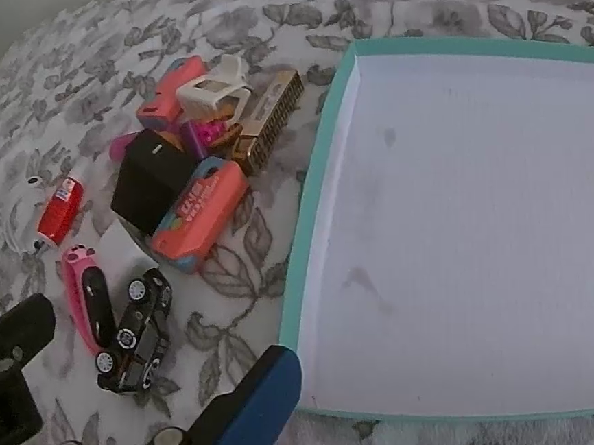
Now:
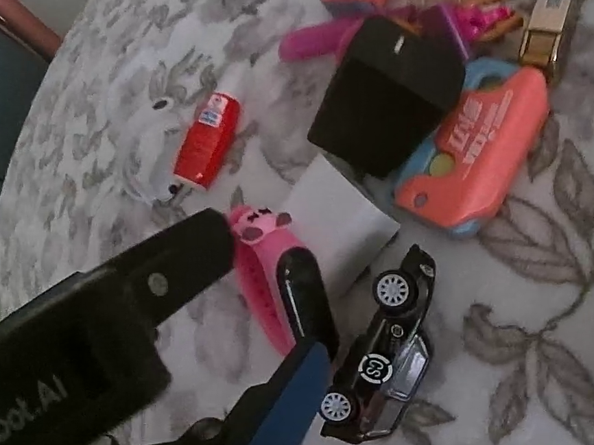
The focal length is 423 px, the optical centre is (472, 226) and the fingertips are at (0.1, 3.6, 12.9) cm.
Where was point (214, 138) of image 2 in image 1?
[64, 209]
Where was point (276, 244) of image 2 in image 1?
[83, 264]
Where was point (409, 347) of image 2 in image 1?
[148, 329]
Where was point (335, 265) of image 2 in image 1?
[116, 283]
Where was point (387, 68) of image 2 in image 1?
[145, 164]
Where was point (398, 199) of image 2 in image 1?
[153, 245]
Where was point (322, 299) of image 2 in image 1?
[106, 301]
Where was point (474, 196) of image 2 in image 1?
[188, 240]
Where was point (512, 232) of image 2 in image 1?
[217, 267]
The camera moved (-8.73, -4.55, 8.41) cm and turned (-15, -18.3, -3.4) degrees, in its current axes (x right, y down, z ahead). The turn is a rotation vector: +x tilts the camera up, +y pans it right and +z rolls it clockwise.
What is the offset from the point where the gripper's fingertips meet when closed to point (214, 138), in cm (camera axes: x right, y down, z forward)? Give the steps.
Match in image 1: (64, 209)
Lens distortion: too large to triangulate
Estimated depth ≈ 19.4 cm
Right of the camera ≈ -13.9 cm
Down from the camera ≈ -4.8 cm
From the fingertips = (right, down, depth) − fingertips = (-13.9, -4.8, 19.4) − (0.1, 3.6, 12.9) = (-14.0, -8.4, 6.5) cm
Between the fingers? no
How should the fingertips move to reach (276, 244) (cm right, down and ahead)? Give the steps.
Match in image 1: (83, 264)
Lens distortion: too large to triangulate
Estimated depth ≈ 13.1 cm
Right of the camera ≈ -6.6 cm
Down from the camera ≈ 0.6 cm
From the fingertips = (right, down, depth) − fingertips = (-6.6, 0.6, 13.1) − (0.1, 3.6, 12.9) = (-6.7, -3.0, 0.2) cm
Between the fingers? no
